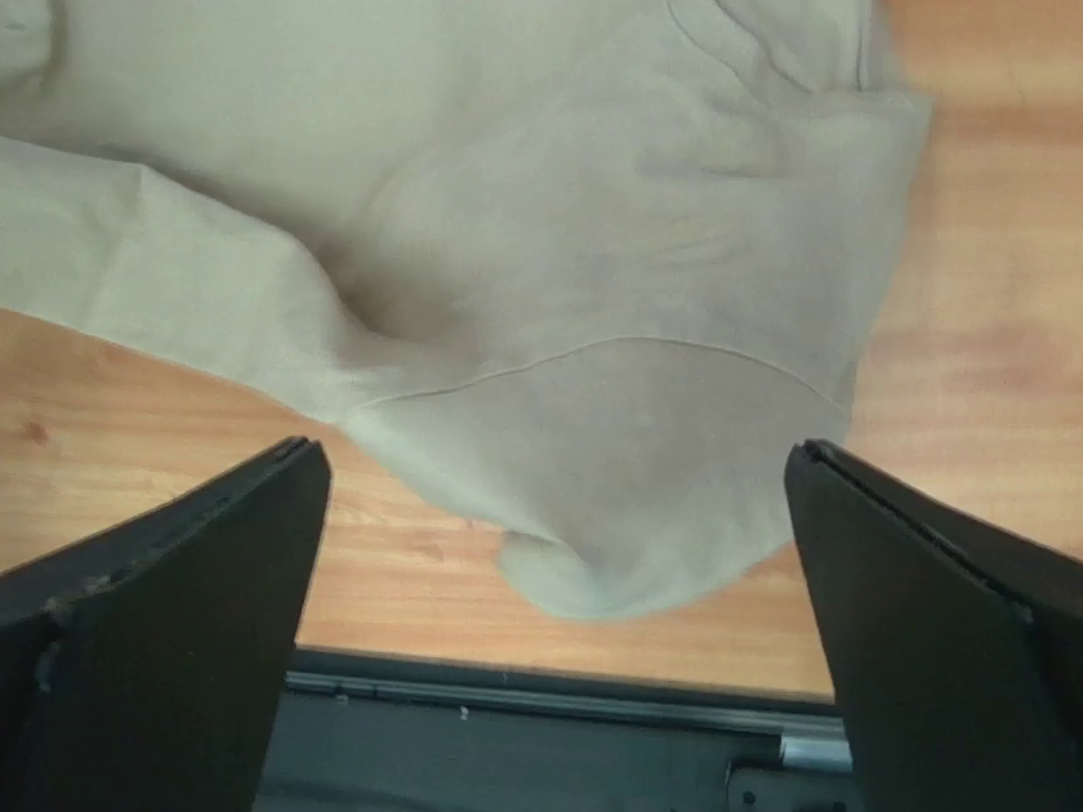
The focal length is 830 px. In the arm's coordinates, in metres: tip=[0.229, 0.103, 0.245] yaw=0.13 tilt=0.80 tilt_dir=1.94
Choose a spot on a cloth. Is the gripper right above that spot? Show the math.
Cloth: at (446, 155)
Going straight down, the gripper lands at: (682, 336)
Offset right in the image ≈ -0.116 m
Offset up in the image ≈ 0.084 m
Image right, in the arm's axes = (cos(yaw), sin(yaw)) = (cos(0.13), sin(0.13)) = (0.992, 0.130)
Image up, in the arm's axes = (-sin(yaw), cos(yaw)) = (-0.130, 0.992)
Move = offset right · image right + offset up · image up = -0.116 · (0.992, 0.130) + 0.084 · (-0.130, 0.992) = (-0.126, 0.068) m
Target = tip + move = (0.229, 0.103) + (-0.126, 0.068) = (0.103, 0.171) m
Distance to move = √((-0.126)² + 0.068²) = 0.143 m
Lined up (within 0.02 m)? 0.143 ≥ 0.02, so no
